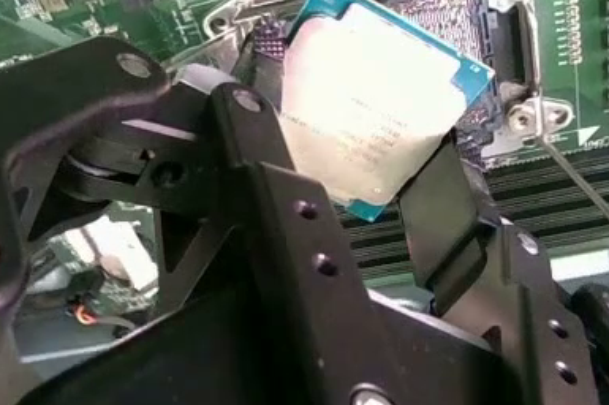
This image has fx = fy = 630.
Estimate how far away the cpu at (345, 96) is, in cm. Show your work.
True size ≈ 4.3 cm
Edges: (283, 59), (435, 149)
Apparent size = sqrt((435 - 283)^2 + (149 - 59)^2) = 177 px
Depth = focal length * true size / apparent size = 630 * 4.3 / 177 = 15.3 cm
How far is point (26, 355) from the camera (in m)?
0.272
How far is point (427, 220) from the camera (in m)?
0.143
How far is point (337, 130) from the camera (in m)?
0.149
